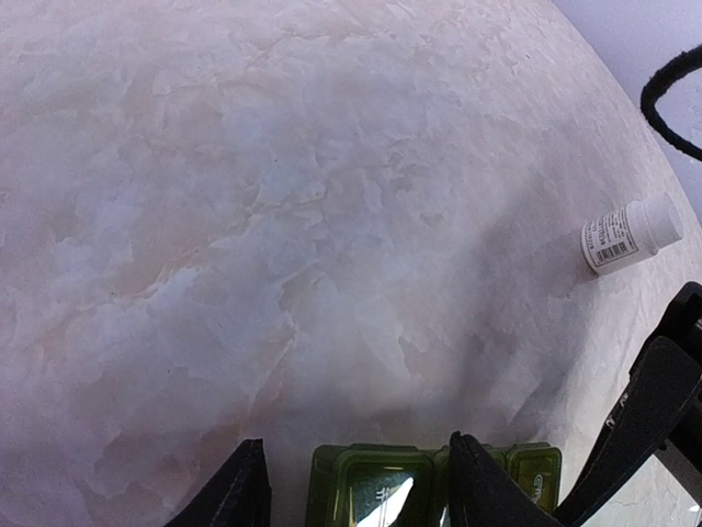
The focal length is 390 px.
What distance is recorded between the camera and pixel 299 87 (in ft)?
0.486

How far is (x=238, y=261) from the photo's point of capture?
11.5 centimetres

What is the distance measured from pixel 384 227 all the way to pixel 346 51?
0.309 ft

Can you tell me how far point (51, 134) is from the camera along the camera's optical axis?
0.097 meters

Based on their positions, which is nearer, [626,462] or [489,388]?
[626,462]

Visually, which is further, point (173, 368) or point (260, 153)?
point (260, 153)

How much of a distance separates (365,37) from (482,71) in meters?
0.086

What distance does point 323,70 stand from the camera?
0.515ft

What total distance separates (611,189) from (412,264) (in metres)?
0.223

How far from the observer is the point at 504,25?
27.4 centimetres

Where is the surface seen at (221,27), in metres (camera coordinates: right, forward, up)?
(-0.057, 0.141, 0.103)

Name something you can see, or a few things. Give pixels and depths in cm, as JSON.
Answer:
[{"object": "dark green strip box", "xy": [373, 483], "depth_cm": 8.4}, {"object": "small white labelled bottle", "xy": [629, 235], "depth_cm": 17.3}]

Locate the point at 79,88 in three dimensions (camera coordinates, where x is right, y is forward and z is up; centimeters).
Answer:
(-9.9, 10.6, 6.4)

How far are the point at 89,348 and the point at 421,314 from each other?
0.109 metres

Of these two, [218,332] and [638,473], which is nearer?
[218,332]

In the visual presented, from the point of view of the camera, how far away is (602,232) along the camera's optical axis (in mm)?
188

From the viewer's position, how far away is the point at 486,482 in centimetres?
6.8

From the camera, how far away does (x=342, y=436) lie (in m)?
0.110
